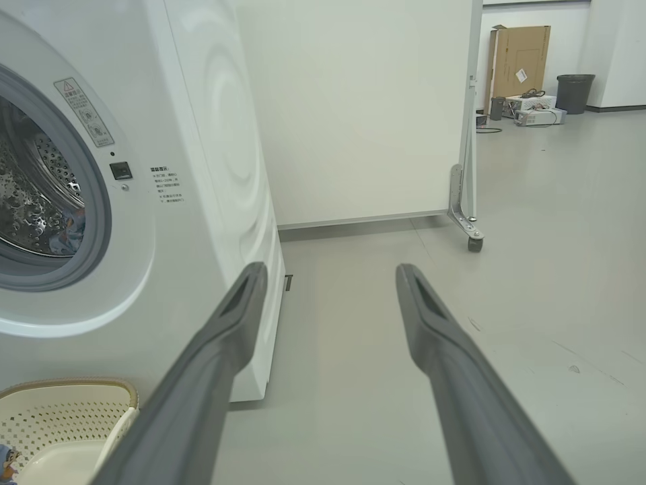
closer to camera: the spot at <529, 81> or the spot at <302, 128>?
Answer: the spot at <302, 128>
How far is the spot at <615, 444> from where the picture was taken?
Answer: 53 centimeters
Can you tell me which is farther away, the spot at <169, 279> or the spot at <627, 87>?
Answer: the spot at <627, 87>
Seen from the camera, which is farther off, the spot at <388, 296> or the spot at <602, 223>?
Answer: the spot at <602, 223>
